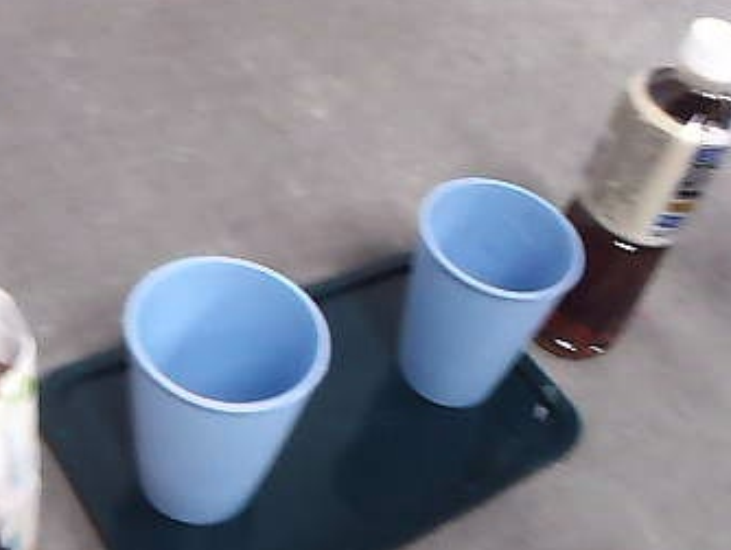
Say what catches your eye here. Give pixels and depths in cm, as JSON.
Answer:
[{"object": "dark bottle", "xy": [651, 180], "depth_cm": 52.4}]

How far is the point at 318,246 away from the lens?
62.8 cm

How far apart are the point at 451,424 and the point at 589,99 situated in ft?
1.255

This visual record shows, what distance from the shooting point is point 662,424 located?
1.938ft

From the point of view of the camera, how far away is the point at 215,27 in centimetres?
76.6

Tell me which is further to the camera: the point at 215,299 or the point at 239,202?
the point at 239,202

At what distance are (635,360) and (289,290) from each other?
27.9 centimetres

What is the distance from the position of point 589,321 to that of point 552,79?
1.004 feet

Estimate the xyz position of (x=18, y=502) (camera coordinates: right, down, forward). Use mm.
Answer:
(-121, 80, 346)

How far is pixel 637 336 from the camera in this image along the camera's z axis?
2.098ft

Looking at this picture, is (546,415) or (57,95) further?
(57,95)

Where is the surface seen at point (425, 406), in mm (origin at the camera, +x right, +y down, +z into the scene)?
(34, 74, 554)

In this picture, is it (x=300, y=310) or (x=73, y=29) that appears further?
(x=73, y=29)

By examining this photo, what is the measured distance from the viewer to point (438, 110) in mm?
762

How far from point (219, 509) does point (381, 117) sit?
368mm

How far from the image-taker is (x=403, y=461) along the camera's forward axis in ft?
1.719

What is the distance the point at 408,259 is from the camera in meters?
0.633

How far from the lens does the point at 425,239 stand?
0.488 meters
